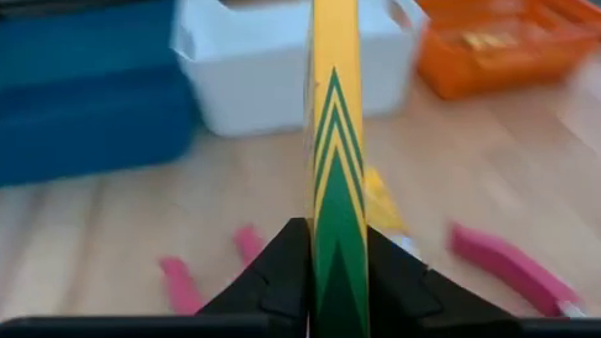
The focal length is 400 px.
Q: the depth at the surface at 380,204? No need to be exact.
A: Roughly 10 inches.
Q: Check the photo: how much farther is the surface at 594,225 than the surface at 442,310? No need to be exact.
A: Roughly 8 inches.
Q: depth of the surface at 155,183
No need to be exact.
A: Roughly 12 inches.
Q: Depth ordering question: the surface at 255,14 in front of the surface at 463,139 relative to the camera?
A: No.
